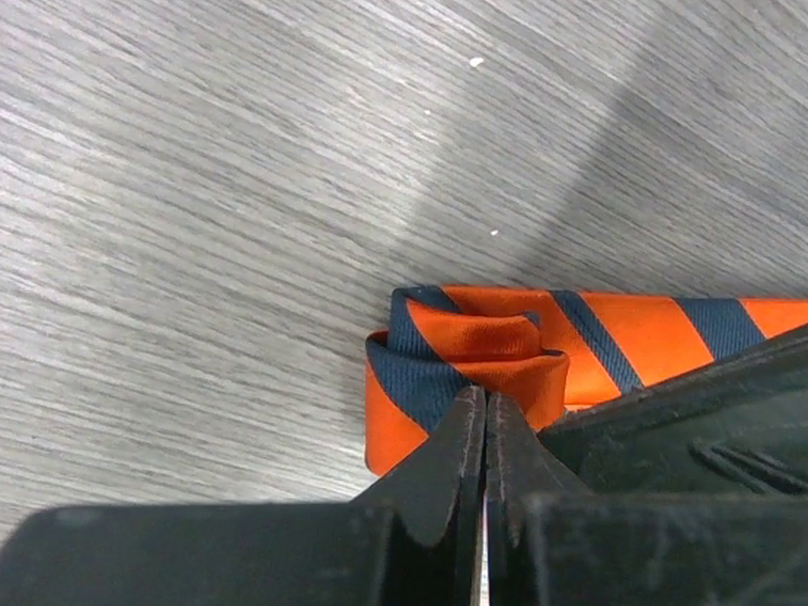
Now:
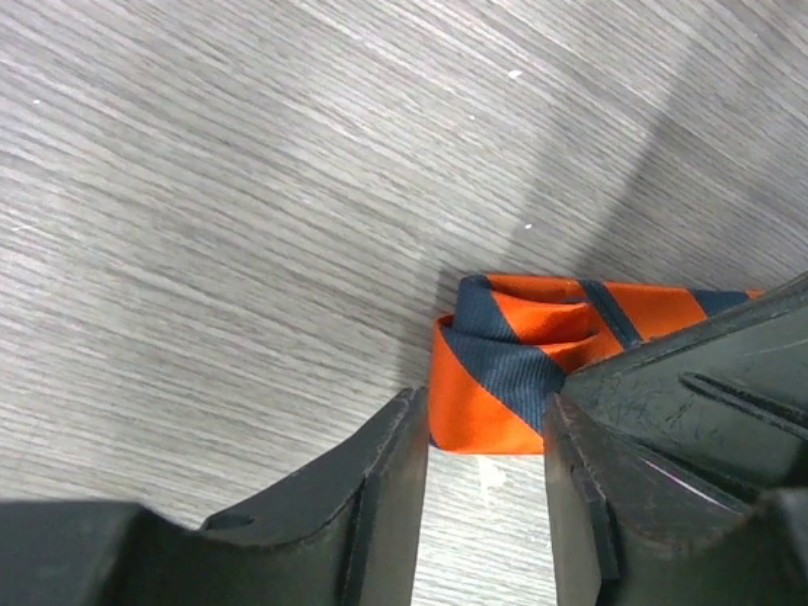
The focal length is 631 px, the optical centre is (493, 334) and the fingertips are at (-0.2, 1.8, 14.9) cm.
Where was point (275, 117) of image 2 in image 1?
[201, 117]
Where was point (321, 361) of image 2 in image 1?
[264, 385]
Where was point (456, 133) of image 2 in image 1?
[410, 130]
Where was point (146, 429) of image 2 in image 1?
[73, 461]
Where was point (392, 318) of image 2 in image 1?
[342, 336]
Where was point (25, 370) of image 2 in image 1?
out of view
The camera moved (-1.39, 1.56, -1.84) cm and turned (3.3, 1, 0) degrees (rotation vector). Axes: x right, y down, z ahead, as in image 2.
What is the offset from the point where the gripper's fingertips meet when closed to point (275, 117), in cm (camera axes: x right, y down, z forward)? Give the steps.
In image 1: (201, 117)
Lens distortion: small
Corrected for the turn = (201, 117) rotated by (-3.3, -1, 0) degrees = (193, 155)
Shift in x = 193 - 275 = -82 px
Pixels from centre = 193 - 493 = -300 px
Depth = (focal length * move right - pixels from centre * move ahead) / shift = (631 * (-1.39) - (-300) * (-1.84)) / (-82) = (-877.09 - 552) / (-82) = -1429.09 / (-82) = 17.4 cm
Right of the camera = (x - centre x) * depth / focal length = (275 - 493) * 17.4 / 631 = -6.0 cm
Down from the camera = (y - centre y) * depth / focal length = (117 - 334) * 17.4 / 631 = -6.0 cm
From the fingertips = (right, down, depth) - fingertips = (-6.0, -6.0, 17.4) - (-0.2, 1.8, 14.9) = (-5.8, -7.8, 2.5) cm
Between the fingers? no
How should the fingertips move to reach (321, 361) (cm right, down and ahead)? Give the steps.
In image 1: (264, 385)
Lens distortion: small
Corrected for the turn = (264, 385) rotated by (-3.3, -1, 0) degrees = (250, 422)
Shift in x = 250 - 321 = -71 px
Pixels from centre = 250 - 493 = -243 px
Depth = (focal length * move right - pixels from centre * move ahead) / shift = (631 * (-1.39) - (-243) * (-1.84)) / (-71) = (-877.09 - 447.12) / (-71) = -1324.21 / (-71) = 18.7 cm
Right of the camera = (x - centre x) * depth / focal length = (321 - 493) * 18.7 / 631 = -5.1 cm
Down from the camera = (y - centre y) * depth / focal length = (361 - 334) * 18.7 / 631 = 0.8 cm
From the fingertips = (right, down, depth) - fingertips = (-5.1, 0.8, 18.7) - (-0.2, 1.8, 14.9) = (-4.9, -1.0, 3.8) cm
Between the fingers? no
